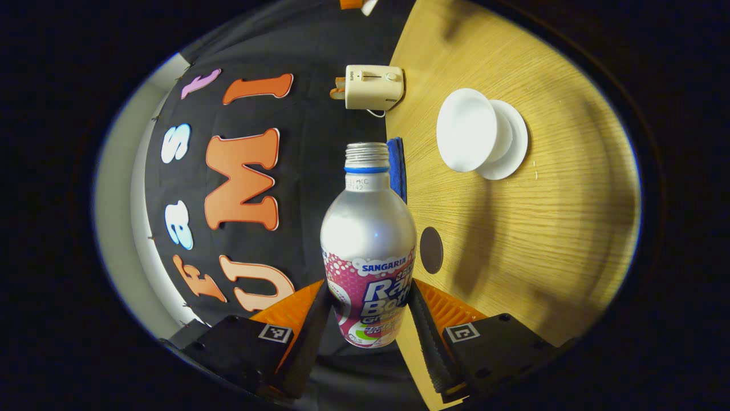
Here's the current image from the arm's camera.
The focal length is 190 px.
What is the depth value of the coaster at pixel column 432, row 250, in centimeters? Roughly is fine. 31 cm
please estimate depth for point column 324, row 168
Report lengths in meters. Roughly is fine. 0.53 m
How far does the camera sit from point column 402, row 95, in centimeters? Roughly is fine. 38 cm
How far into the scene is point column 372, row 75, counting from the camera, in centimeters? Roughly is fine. 34 cm
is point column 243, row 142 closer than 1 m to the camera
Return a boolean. true
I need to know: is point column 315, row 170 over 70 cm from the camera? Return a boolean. false
